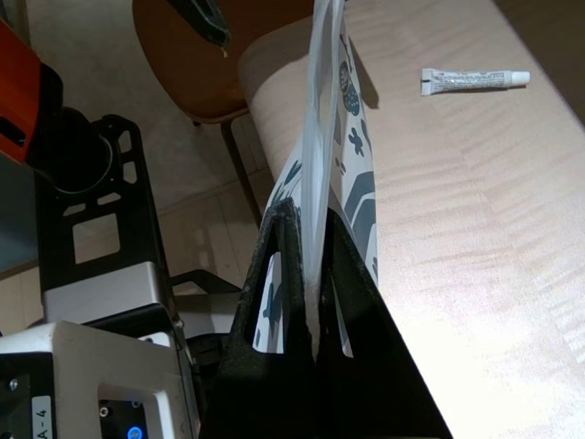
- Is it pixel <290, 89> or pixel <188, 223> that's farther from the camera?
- Probably pixel <188, 223>.
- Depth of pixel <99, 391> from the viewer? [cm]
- It's roughly 34.4 centimeters from the lens.
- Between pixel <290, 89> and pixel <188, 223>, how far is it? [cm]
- Close to 88.9 centimeters.
